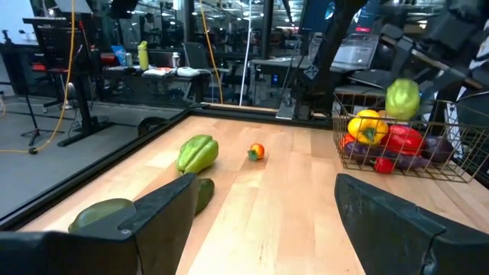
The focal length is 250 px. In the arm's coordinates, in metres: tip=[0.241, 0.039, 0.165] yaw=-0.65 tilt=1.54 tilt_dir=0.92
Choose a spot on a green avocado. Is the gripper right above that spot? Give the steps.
Green avocado: at (99, 210)
Spot straight below the gripper: below the picture
Gap right in the picture ≈ -0.186 m
Gap up in the picture ≈ 0.152 m
Picture right, in the arm's axes = (cos(yaw), sin(yaw)) = (cos(-0.65), sin(-0.65)) = (0.796, -0.605)
Picture up, in the arm's axes = (-sin(yaw), cos(yaw)) = (0.605, 0.796)
Move = gap right × picture right + gap up × picture up = -0.186 × (0.796, -0.605) + 0.152 × (0.605, 0.796) = (-0.056, 0.234) m
Goal = tip + move = (0.241, 0.039) + (-0.056, 0.234) = (0.185, 0.273) m
Distance to move = √((-0.056)² + 0.234²) = 0.241 m
Lined up (within 0.02 m)? 0.241 ≥ 0.02, so no
